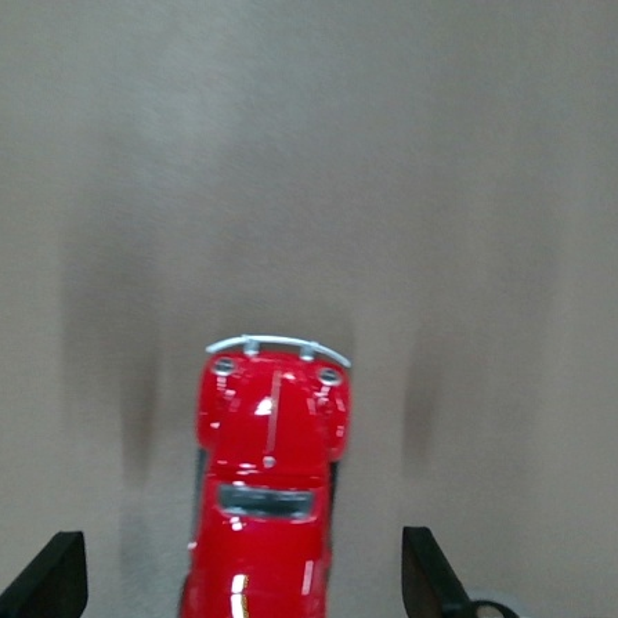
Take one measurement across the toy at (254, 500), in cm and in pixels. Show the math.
Actual size ≈ 3.9 cm
Edges: (197, 495), (332, 508)
Size in the image = sqrt((332 - 197)^2 + (508 - 495)^2) = 136 px
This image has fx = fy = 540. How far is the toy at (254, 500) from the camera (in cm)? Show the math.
Distance from the camera = focal length * actual size / size in the image = 540 * 3.9 / 136 = 15.5 cm
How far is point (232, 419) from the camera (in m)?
0.151
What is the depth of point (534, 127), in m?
0.163
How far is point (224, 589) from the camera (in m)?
0.149
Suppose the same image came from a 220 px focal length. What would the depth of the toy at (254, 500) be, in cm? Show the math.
Distance from the camera = focal length * actual size / size in the image = 220 * 3.9 / 136 = 6.3 cm
